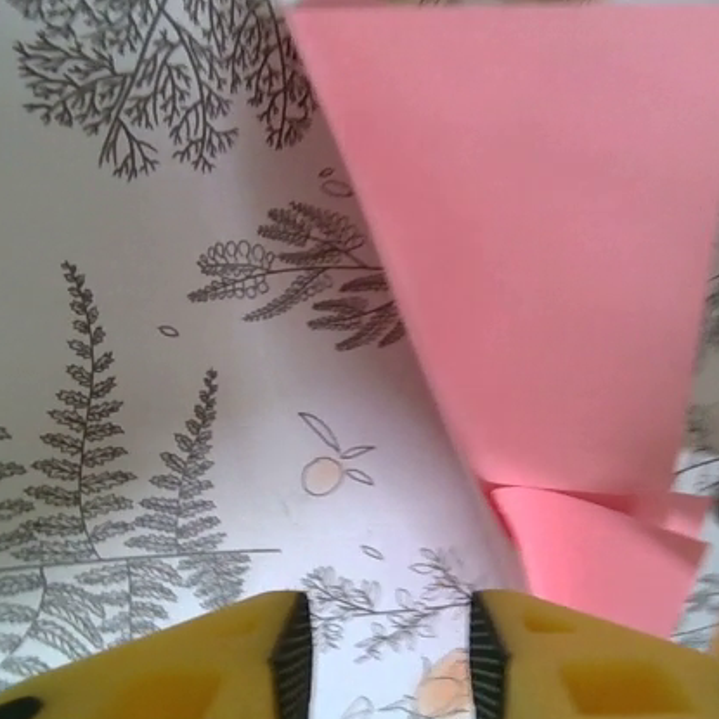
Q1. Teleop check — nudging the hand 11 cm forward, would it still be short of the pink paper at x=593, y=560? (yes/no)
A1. no

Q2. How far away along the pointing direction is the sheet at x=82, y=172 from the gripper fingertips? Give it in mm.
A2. 35

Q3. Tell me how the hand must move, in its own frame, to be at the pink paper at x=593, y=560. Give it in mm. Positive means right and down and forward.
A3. 48, 36, 53

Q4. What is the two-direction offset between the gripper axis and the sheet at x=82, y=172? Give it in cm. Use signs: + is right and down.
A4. -4.7, -5.5

